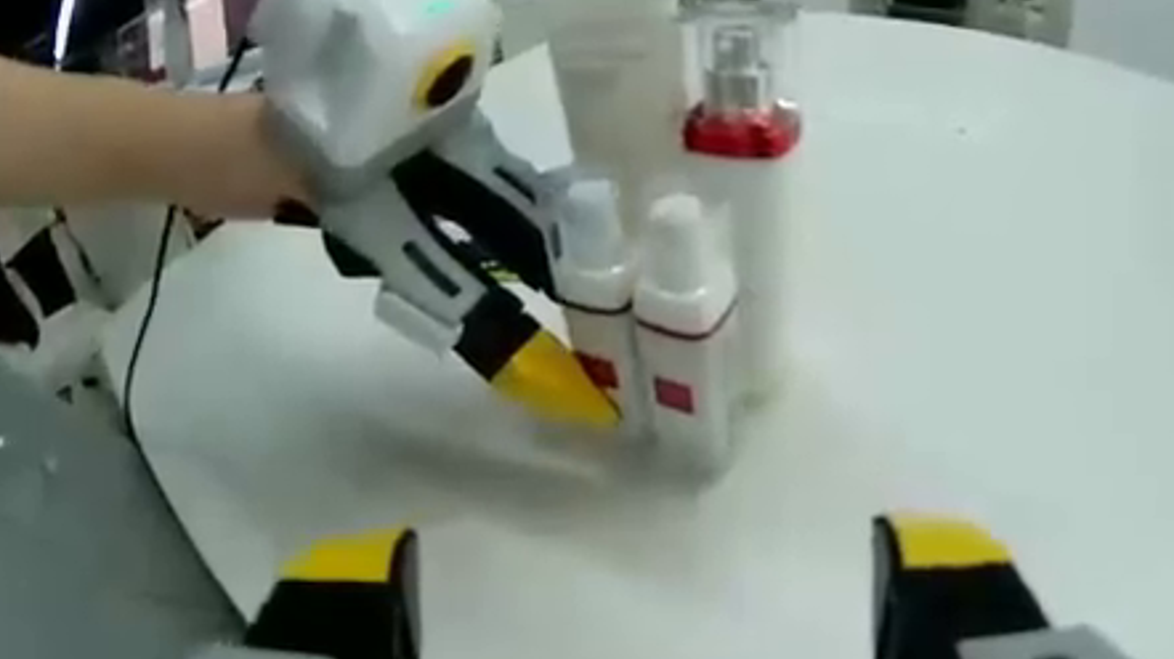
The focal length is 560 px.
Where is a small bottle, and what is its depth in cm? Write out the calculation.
Position in the image: (683, 298)
Endpoints: (638, 333), (729, 333)
Size in the image = 729 − 638 = 91 px
True size ≈ 2.9 cm
Depth = focal length × true size / size in the image = 560 × 2.9 / 91 = 17.8 cm
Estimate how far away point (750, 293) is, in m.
0.21
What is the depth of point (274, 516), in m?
0.21
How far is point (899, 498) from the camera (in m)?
0.19
